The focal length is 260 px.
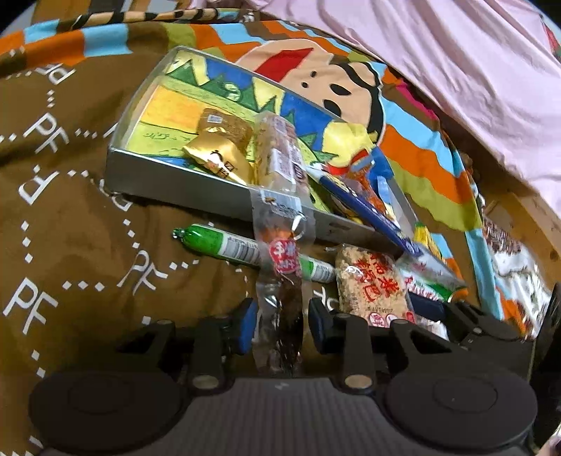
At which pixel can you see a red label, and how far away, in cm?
[284,256], 15.7 cm

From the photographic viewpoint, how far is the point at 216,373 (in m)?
0.063

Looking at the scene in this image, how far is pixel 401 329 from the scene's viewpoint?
87 millimetres

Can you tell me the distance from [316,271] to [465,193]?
1.588 ft

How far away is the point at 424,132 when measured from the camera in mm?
509

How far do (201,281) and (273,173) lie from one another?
0.336 ft

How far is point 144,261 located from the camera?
138mm

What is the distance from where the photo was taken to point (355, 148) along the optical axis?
0.413m

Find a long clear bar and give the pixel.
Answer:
(280, 154)

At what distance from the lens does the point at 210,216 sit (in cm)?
18.9

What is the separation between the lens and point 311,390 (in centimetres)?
5.7

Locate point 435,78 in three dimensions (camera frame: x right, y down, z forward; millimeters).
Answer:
(416, -449, 511)

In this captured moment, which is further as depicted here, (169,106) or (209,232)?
(169,106)

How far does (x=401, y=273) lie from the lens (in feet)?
0.854

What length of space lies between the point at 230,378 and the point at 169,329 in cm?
3.6

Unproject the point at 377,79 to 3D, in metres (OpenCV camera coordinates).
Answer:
(0.228, -0.393, 0.502)

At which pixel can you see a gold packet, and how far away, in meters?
[217,154], 0.198 meters

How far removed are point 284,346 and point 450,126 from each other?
804 millimetres

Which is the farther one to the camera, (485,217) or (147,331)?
(485,217)

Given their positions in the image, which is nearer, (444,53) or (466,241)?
(466,241)
